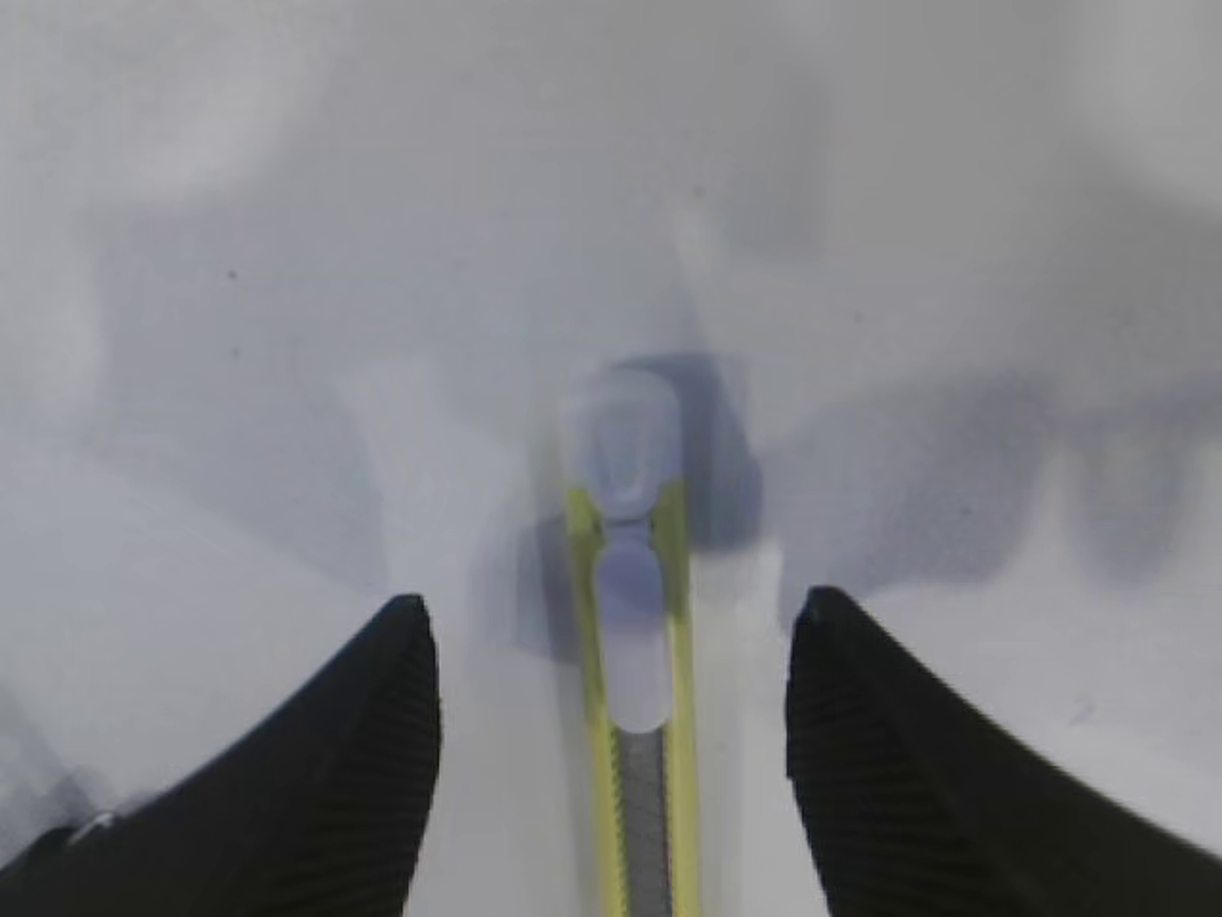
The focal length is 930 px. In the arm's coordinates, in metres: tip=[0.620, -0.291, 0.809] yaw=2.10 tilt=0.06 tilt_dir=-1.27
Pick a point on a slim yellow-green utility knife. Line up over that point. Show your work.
Slim yellow-green utility knife: at (634, 767)
Going straight down, the gripper lands at: (606, 618)
Offset right in the picture ≈ 0.004 m
Offset up in the picture ≈ -0.025 m
Picture right, in the arm's axes = (cos(yaw), sin(yaw)) = (cos(2.10), sin(2.10)) = (-0.505, 0.863)
Picture up, in the arm's axes = (-sin(yaw), cos(yaw)) = (-0.863, -0.505)
Move = offset right × picture right + offset up × picture up = 0.004 × (-0.505, 0.863) + (-0.025) × (-0.863, -0.505) = (0.020, 0.016) m
Goal = tip + move = (0.620, -0.291) + (0.020, 0.016) = (0.640, -0.275) m
Length of the move = √(0.020² + 0.016²) = 0.026 m
Lined up already (within 0.02 m)? 0.026 ≥ 0.02, so no
